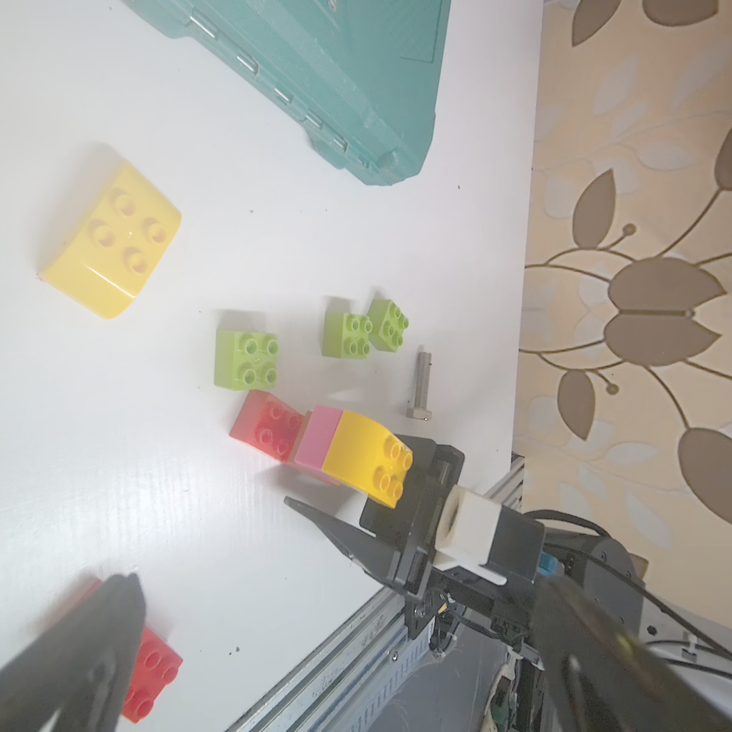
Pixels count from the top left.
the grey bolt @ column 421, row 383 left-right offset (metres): right: 0.081
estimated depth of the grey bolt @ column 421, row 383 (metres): 0.411
